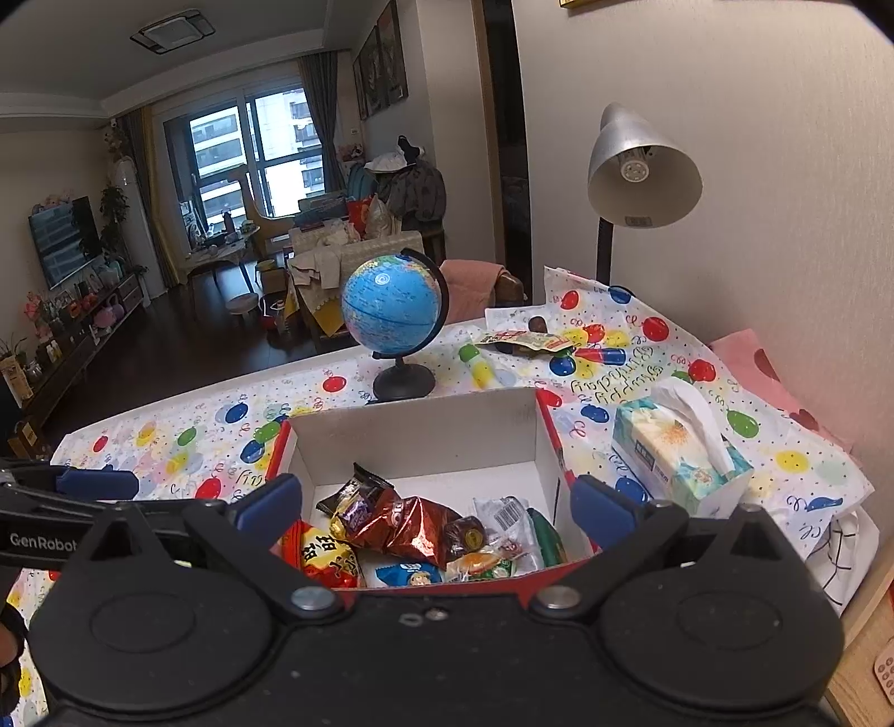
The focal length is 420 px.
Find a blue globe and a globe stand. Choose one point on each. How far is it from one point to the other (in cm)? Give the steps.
Blue globe: pixel (392, 296), depth ≈ 52.3 cm
Globe stand: pixel (402, 382), depth ≈ 64.7 cm
Gap across the image ≈ 10.9 cm
Depth gap = 64.7 - 52.3 = 12.4 cm
Straight-line distance = √(gap across the image² + depth gap²) = √(10.9² + 12.4²) = 16.5 cm
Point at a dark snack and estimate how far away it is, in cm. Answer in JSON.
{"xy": [464, 536], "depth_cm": 37.8}
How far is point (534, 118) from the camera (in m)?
1.017
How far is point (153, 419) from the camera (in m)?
0.653
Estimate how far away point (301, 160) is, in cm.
424.9
